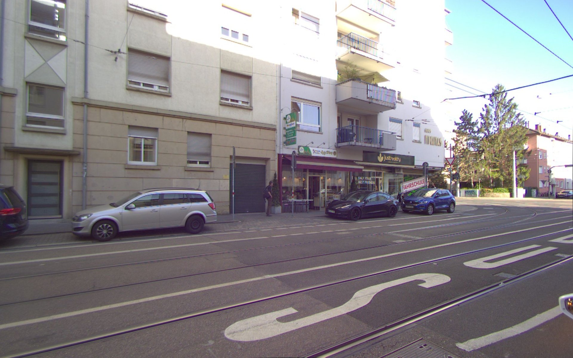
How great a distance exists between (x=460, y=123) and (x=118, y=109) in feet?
210

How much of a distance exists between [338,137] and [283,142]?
18.1 ft

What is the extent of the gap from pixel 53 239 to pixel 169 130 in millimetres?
6466

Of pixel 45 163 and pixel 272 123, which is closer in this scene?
pixel 45 163

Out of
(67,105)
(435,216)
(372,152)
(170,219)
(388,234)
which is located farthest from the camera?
(372,152)

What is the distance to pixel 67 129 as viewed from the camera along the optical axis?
11.4 metres

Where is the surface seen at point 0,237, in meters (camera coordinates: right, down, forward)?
(-7.41, 1.38, 7.56)

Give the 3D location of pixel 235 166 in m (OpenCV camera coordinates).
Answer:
(-2.83, -0.78, 15.75)

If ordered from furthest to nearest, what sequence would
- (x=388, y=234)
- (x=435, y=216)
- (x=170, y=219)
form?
(x=435, y=216) → (x=170, y=219) → (x=388, y=234)

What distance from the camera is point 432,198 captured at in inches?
712

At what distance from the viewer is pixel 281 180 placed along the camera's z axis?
17919 mm

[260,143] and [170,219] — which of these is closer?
[170,219]

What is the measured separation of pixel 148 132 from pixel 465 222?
14.1m

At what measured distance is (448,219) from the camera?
42.4 ft

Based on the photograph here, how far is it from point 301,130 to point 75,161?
36.8 ft

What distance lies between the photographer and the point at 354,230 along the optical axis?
983cm

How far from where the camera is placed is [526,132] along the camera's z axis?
5863 centimetres

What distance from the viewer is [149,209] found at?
946 centimetres

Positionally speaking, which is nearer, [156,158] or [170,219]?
[170,219]

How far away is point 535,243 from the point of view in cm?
776

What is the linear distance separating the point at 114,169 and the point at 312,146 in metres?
10.6

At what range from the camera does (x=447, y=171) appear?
64.8m

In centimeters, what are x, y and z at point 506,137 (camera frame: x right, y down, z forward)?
(4557, -883, 6151)
